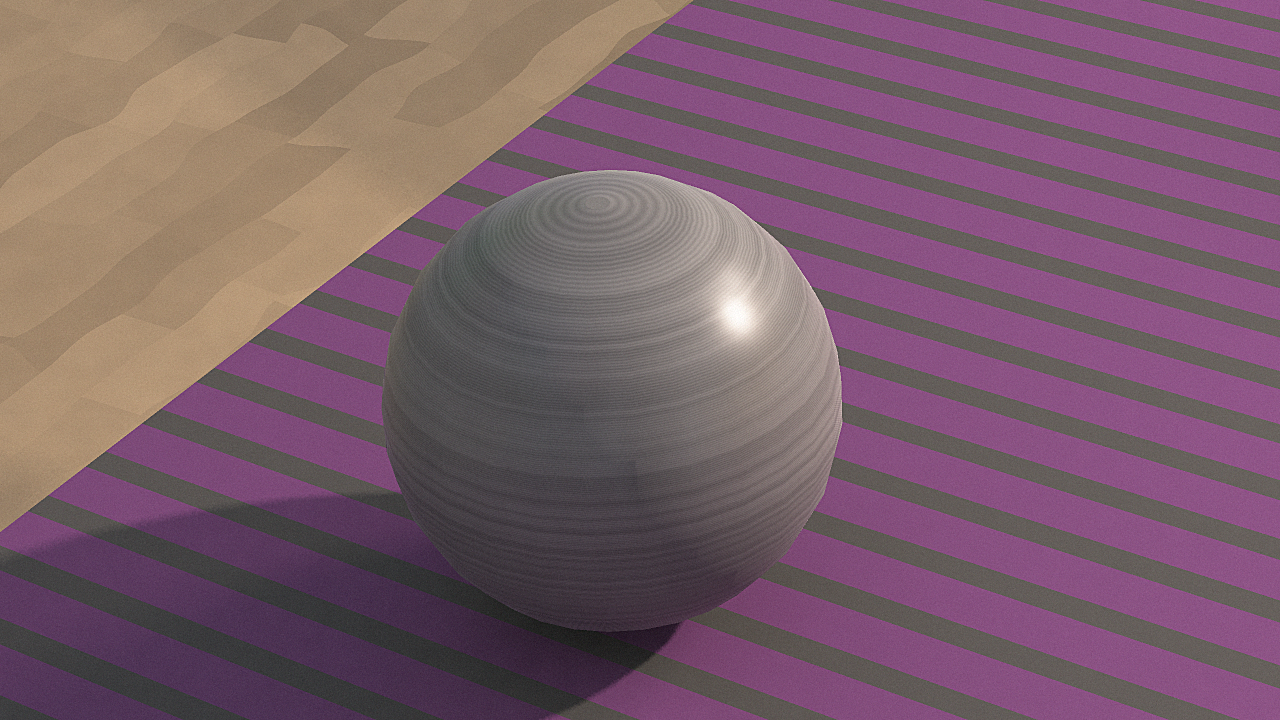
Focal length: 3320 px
**Question:** Depth of the point at (607, 268) from the viewer?
A: 45 cm B: 31 cm
**Answer:** A

**Question:** If you stretched a string from the ball at (612, 401) straight to the point at (917, 132), how long would it be?
A: 18 cm B: 10 cm
**Answer:** A

**Question:** Between the point at (666, 136) and the point at (233, 166), how far is it?
A: 69 cm B: 16 cm C: 33 cm D: 141 cm
**Answer:** D

**Question:** Looking at this photo, what's the depth of the ball at (612, 401)?
A: 24 cm B: 13 cm C: 45 cm D: 84 cm
**Answer:** C

